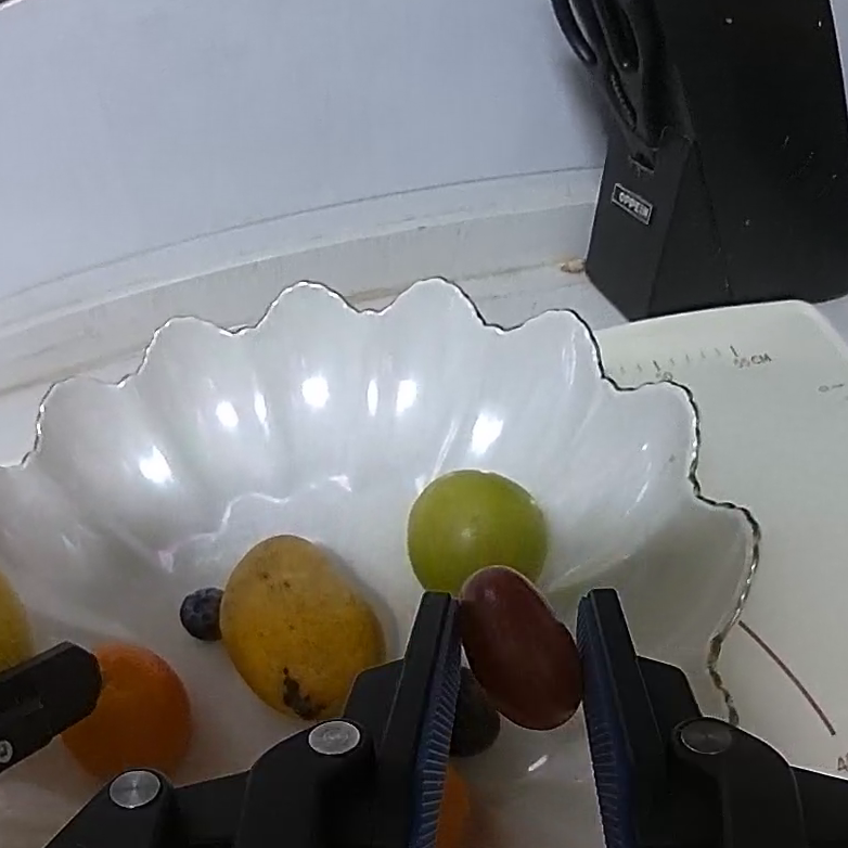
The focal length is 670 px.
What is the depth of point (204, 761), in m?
0.188
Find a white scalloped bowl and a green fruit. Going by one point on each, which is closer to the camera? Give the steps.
White scalloped bowl: at (318, 420), depth: about 28.7 cm
Green fruit: at (467, 523), depth: about 21.0 cm
Compare the depths: 21.0 < 28.7
Answer: green fruit
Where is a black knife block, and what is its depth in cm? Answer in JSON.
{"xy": [739, 205], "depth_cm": 33.5}
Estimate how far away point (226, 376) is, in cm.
28.1
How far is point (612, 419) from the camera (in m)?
0.243
